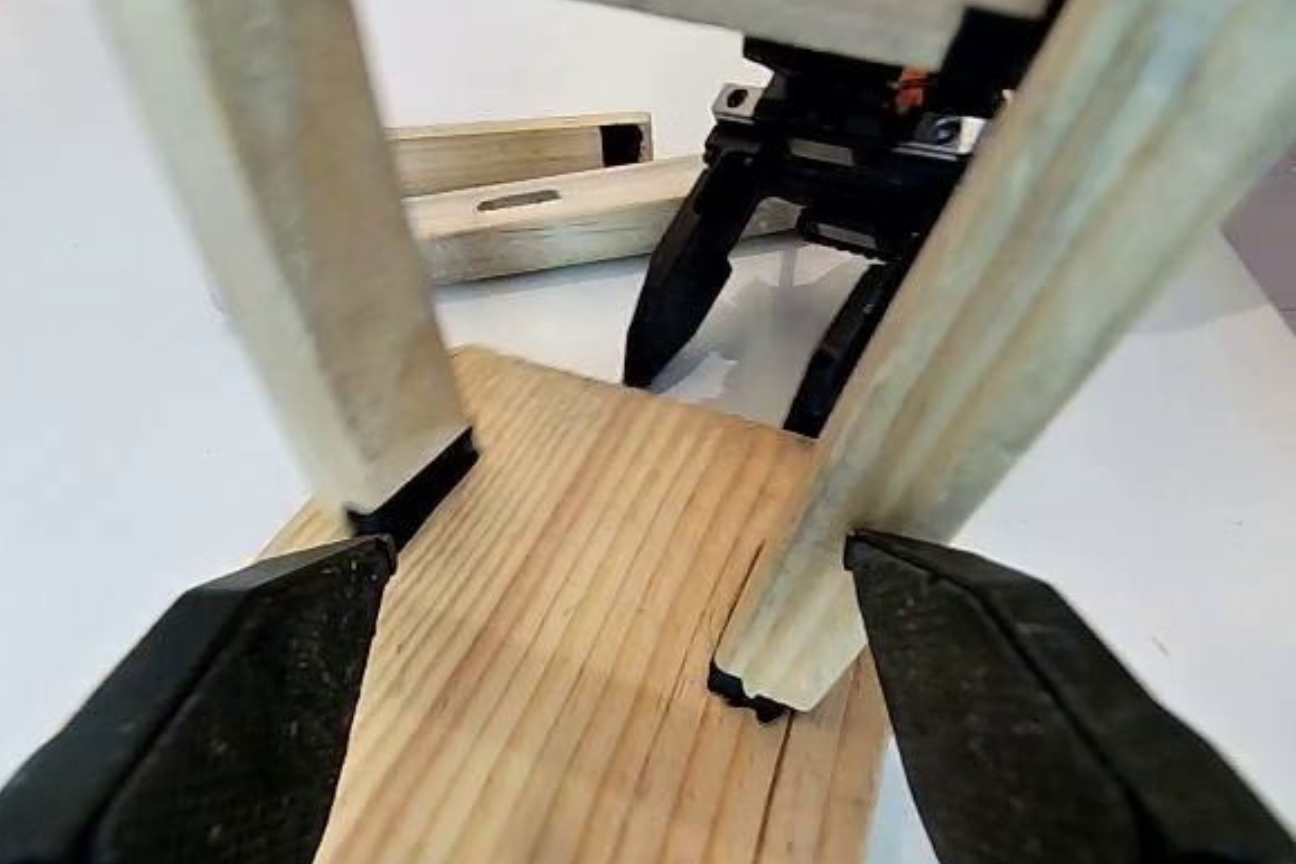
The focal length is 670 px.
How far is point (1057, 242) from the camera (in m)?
0.069
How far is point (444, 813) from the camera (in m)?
0.120
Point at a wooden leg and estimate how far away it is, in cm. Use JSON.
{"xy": [245, 61], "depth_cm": 9.1}
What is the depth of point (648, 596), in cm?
14.8
